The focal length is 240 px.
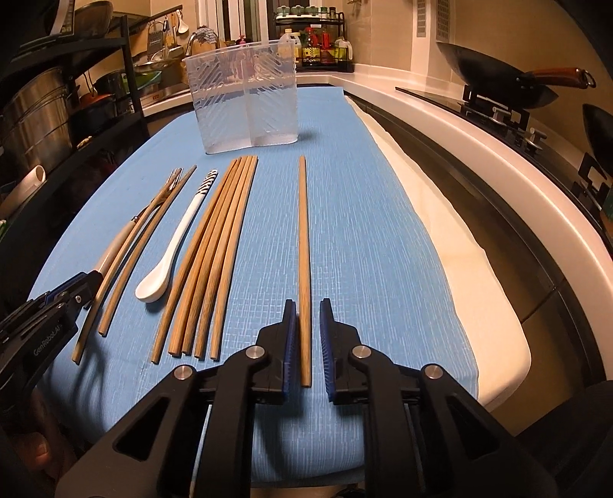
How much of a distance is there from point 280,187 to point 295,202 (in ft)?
0.101

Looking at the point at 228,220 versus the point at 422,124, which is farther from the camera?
the point at 422,124

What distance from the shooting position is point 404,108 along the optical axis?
1.095ft

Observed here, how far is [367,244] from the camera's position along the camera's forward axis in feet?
0.540

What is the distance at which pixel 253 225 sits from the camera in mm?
185

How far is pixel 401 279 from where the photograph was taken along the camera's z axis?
0.142 m

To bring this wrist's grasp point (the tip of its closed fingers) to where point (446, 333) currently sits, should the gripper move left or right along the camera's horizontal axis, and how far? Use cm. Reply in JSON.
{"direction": "right", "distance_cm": 8.0}

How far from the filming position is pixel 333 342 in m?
0.088

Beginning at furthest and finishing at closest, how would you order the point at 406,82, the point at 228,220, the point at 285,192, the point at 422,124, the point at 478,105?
the point at 406,82 → the point at 478,105 → the point at 422,124 → the point at 285,192 → the point at 228,220

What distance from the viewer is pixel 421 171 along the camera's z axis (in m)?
0.250

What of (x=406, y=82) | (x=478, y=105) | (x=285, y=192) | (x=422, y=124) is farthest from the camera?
(x=406, y=82)

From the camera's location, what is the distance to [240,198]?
20.7 centimetres

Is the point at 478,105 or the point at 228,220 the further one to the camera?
the point at 478,105

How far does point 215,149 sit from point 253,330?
0.915 feet

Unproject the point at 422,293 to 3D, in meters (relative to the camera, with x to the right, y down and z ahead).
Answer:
(0.073, 0.027, 0.134)

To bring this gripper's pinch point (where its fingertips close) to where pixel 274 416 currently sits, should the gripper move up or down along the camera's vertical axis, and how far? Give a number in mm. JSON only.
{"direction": "down", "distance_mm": 41}

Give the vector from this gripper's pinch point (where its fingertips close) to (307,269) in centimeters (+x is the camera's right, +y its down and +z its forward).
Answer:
(-0.1, -2.4, 2.1)

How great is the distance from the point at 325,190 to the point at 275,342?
0.162 metres

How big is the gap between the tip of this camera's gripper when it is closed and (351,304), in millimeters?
26

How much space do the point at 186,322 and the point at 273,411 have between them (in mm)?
72

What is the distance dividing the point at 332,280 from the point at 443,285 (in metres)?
0.075

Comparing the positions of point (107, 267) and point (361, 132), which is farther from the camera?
point (361, 132)

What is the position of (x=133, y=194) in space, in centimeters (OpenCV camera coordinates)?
(-22.8, -7.4, 24.4)

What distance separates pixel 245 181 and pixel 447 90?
43.47 inches

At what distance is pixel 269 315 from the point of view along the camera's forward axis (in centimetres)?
12.9

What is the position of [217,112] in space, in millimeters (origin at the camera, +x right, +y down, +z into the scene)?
(-121, -188, 264)

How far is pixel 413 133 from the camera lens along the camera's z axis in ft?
1.089
